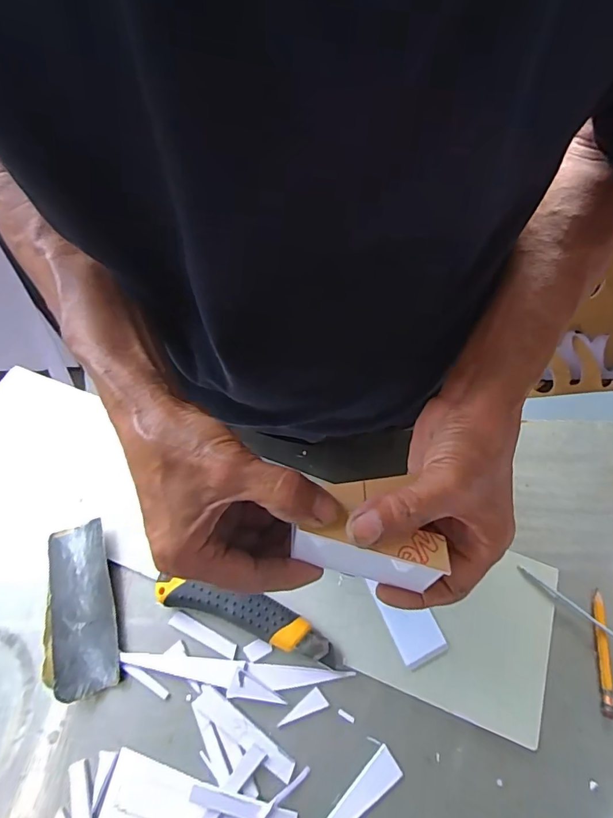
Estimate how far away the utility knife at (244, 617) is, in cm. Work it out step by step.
Edge pixels: (154, 588), (338, 658)
Physical size across the view: about 16.7 cm
Size in the image = sqrt((338 - 154)^2 + (658 - 588)^2) = 197 px
Focal length: about 440 px
Depth = focal length * physical size / size in the image = 440 * 16.7 / 197 = 37.3 cm
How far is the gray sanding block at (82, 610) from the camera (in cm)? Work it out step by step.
Edge pixels: (73, 527), (82, 700)
Physical size across the view: about 15.0 cm
Size in the image = sqrt((82 - 73)^2 + (700 - 527)^2) = 173 px
Depth = focal length * physical size / size in the image = 440 * 15.0 / 173 = 38.2 cm
